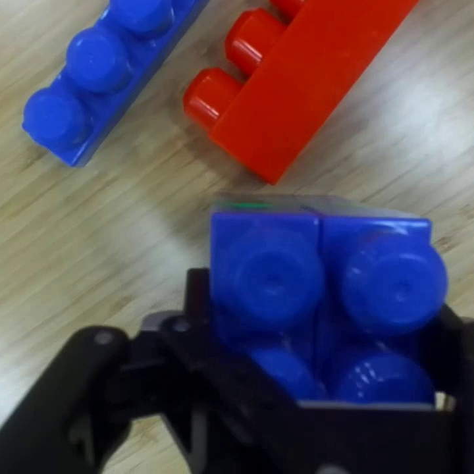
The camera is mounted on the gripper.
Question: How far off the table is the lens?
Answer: 10.0 inches

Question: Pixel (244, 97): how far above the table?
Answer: 1.3 inches

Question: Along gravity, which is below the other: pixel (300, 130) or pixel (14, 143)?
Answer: Pixel (14, 143)

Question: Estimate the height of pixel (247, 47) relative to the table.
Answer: 1.0 inches

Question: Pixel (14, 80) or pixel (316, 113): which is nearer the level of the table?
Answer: Pixel (14, 80)

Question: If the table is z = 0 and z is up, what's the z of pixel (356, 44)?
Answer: 1.4 inches

